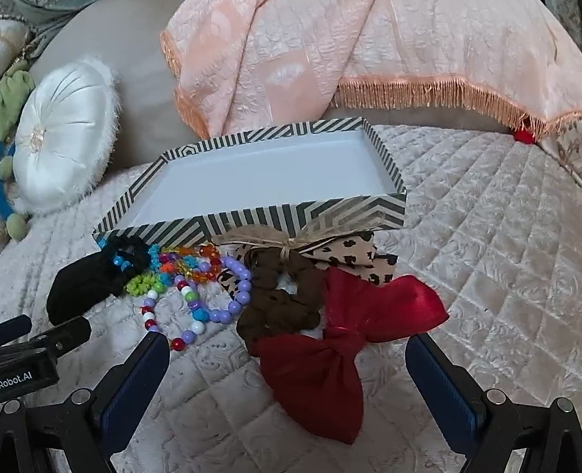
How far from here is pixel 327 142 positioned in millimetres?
417

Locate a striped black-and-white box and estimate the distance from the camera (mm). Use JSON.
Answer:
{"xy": [261, 217], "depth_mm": 240}

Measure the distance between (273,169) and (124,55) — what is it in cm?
49.6

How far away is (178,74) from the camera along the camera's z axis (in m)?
0.486

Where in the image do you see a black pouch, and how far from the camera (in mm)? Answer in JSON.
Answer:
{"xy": [80, 287], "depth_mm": 209}

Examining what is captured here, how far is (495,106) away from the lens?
387mm

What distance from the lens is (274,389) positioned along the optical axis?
13.4 cm

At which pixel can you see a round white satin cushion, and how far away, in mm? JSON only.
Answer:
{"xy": [62, 147], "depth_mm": 437}

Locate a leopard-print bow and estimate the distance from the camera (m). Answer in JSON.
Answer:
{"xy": [350, 254], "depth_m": 0.179}

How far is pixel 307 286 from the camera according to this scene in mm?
180

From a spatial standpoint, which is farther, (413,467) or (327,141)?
(327,141)

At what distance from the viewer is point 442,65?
36.9cm

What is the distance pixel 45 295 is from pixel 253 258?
0.294 meters

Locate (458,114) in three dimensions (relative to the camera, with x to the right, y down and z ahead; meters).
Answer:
(0.309, -0.230, 0.429)

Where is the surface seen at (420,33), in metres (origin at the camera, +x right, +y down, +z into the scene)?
(0.215, -0.341, 0.351)

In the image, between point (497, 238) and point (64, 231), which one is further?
point (64, 231)

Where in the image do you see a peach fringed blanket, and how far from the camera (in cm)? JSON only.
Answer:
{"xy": [350, 27], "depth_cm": 36.7}

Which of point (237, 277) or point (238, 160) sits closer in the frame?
point (237, 277)

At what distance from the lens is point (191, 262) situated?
0.772ft

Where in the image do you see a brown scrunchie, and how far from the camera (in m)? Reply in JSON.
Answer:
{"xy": [280, 301], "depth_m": 0.172}

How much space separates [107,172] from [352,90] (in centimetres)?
58.1

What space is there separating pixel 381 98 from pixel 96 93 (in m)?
0.564

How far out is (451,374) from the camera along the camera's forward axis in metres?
0.073
